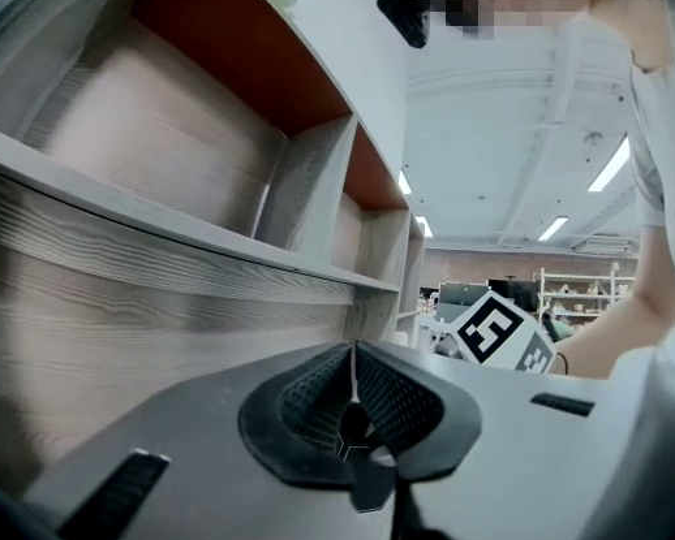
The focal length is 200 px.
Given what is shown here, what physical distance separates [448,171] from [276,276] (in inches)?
124.02

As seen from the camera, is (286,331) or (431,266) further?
(431,266)

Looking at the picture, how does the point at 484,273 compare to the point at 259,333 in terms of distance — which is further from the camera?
the point at 484,273

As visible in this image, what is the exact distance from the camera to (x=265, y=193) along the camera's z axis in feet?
0.918

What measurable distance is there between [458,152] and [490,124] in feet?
2.050

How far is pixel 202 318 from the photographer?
0.229 m

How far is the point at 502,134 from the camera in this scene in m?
1.464

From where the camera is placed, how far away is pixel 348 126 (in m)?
0.213

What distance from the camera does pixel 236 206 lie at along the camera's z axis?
0.249 m

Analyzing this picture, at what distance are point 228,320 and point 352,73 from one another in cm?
71.8

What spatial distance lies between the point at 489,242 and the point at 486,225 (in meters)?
0.728

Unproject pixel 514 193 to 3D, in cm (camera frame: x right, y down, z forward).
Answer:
(294.8, -124.0, 236.1)

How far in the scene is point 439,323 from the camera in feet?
7.546

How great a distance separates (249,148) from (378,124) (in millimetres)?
599

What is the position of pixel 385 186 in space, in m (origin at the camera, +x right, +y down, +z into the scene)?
(0.101, -0.179, 0.386)

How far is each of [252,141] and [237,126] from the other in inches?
1.17

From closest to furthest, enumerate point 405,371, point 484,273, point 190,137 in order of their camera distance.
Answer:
point 405,371 < point 190,137 < point 484,273

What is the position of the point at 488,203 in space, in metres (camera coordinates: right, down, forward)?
(2.807, -1.205, 2.902)

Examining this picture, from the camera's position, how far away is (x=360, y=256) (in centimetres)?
51.8

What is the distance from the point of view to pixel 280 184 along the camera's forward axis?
25.9 cm

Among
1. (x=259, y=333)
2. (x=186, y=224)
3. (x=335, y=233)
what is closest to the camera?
(x=186, y=224)

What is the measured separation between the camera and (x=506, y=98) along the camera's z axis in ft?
3.369

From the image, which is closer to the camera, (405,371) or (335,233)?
(405,371)
